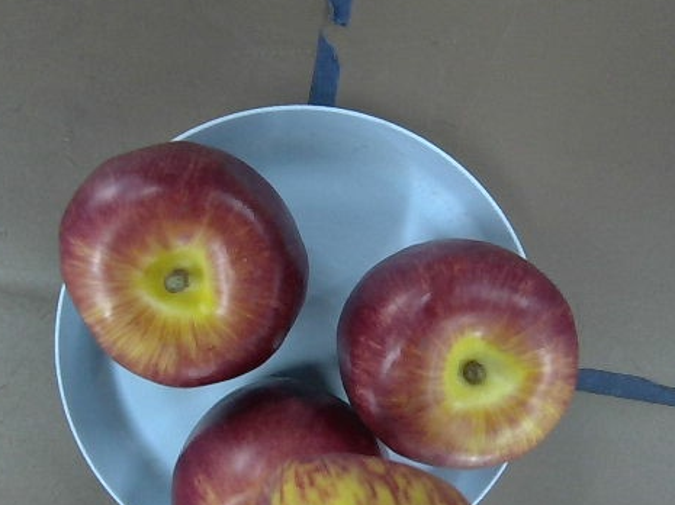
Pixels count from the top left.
(1) Depth to the apple @ (185, 263), please. Reply in plain English.
Solution: The depth is 196 mm.
(2) The apple @ (185, 263) width? Reply in plain English.
Solution: About 70 mm, judging by the image.
